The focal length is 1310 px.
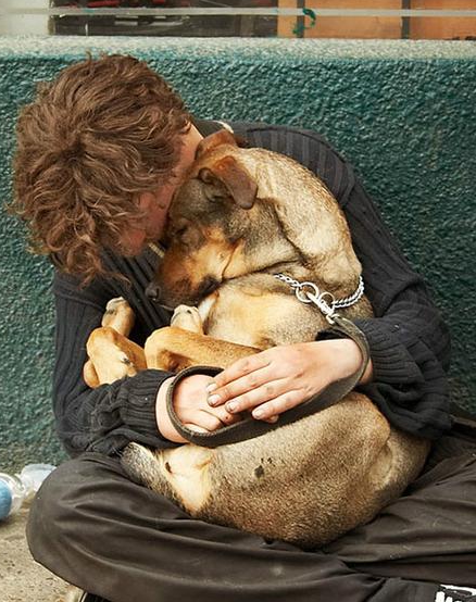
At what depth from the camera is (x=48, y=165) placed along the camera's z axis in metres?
3.30

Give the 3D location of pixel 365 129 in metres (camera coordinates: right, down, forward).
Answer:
(0.42, -0.56, 4.35)

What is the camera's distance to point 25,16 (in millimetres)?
4658

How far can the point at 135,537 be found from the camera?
130 inches

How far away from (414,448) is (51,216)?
1140mm

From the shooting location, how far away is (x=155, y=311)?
3.80m

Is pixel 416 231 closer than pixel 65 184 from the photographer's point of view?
No

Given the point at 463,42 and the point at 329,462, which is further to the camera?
the point at 463,42

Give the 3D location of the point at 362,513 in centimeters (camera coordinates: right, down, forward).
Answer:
(32, 55, 341)

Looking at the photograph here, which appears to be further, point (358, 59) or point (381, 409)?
point (358, 59)

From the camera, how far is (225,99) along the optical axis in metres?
4.37

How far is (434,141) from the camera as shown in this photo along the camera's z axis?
4.35 metres

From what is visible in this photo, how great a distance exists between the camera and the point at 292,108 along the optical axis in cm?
436

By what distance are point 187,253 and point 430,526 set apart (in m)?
0.95

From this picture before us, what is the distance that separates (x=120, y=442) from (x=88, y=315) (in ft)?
1.66

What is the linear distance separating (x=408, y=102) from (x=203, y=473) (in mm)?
1616

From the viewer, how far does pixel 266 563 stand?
130 inches

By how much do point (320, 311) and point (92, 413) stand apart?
675 mm

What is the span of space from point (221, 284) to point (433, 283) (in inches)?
44.8

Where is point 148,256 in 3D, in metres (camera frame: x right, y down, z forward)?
(-0.26, -0.13, 3.77)

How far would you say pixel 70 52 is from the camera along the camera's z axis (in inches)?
173
